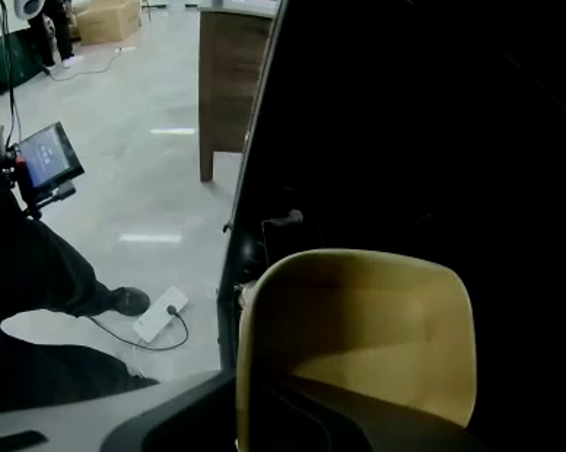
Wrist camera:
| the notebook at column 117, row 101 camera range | can't see any notebook |
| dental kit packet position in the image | not in this picture |
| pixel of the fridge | not visible |
